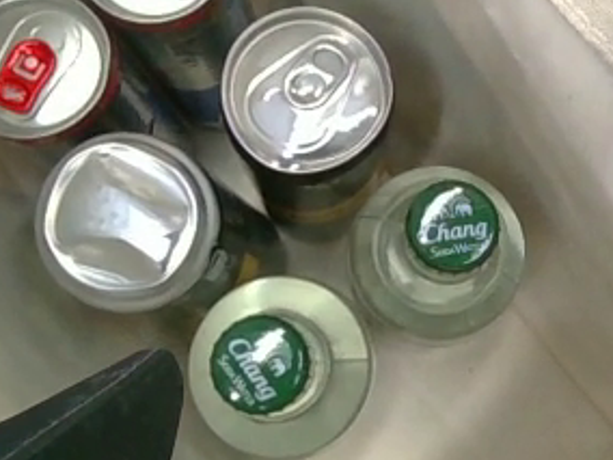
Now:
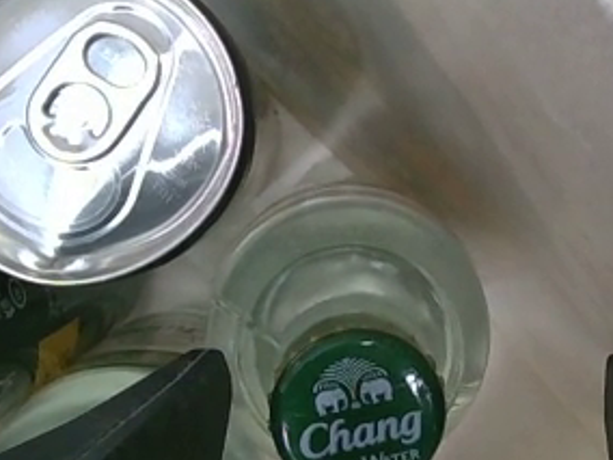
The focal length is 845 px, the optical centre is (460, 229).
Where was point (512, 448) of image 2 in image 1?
[542, 424]
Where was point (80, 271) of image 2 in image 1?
[303, 166]
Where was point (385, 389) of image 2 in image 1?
[468, 209]
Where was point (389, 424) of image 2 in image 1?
[469, 228]
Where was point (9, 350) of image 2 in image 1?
[237, 242]
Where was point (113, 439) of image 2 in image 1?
on the gripper
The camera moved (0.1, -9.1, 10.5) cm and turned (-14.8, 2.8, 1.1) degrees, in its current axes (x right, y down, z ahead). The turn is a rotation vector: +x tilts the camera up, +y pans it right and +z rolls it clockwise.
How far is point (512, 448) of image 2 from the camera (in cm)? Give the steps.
In image 1: (542, 424)
Lens distortion: small
Corrected for the turn = (542, 424) rotated by (14.8, -2.8, -1.1) degrees = (500, 201)
Disparity in y = 201 - 448 = -247 px
Pixels from centre = 201 - 229 = -28 px
Depth = (focal length * move down - pixels from centre * move ahead) / disparity = (845 * (-9.1) - (-28) * 10.5) / (-247) = (-7689.5 - (-294)) / (-247) = -7395.5 / (-247) = 29.9 cm
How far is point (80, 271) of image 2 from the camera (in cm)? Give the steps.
In image 1: (303, 166)
Lens distortion: small
Corrected for the turn = (303, 166) rotated by (14.8, -2.8, -1.1) degrees = (246, -61)
Disparity in y = -61 - 271 = -332 px
Pixels from centre = -61 - 229 = -290 px
Depth = (focal length * move down - pixels from centre * move ahead) / disparity = (845 * (-9.1) - (-290) * 10.5) / (-332) = (-7689.5 - (-3045)) / (-332) = -4644.5 / (-332) = 14.0 cm
